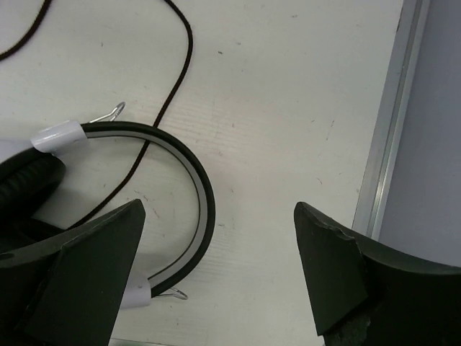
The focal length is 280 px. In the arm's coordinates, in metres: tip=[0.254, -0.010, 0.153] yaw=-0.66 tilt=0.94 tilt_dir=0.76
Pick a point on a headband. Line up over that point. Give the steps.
Headband: pixel (195, 179)
Where the gripper would land: (198, 198)
Error right in the image ≈ -0.003 m
Error up in the image ≈ 0.018 m
Image right, in the arm's axes = (cos(yaw), sin(yaw)) = (cos(-0.66), sin(-0.66)) = (0.790, -0.613)
Image up, in the arm's axes = (-sin(yaw), cos(yaw)) = (0.613, 0.790)
Move = error right * image right + error up * image up = -0.003 * (0.790, -0.613) + 0.018 * (0.613, 0.790) = (0.009, 0.016) m
Goal = tip + move = (0.254, -0.010) + (0.009, 0.016) = (0.263, 0.006) m
Length of the move = sqrt(0.009^2 + 0.016^2) = 0.018 m
Lined up before moving (within 0.02 m)? 0.018 < 0.02, so yes
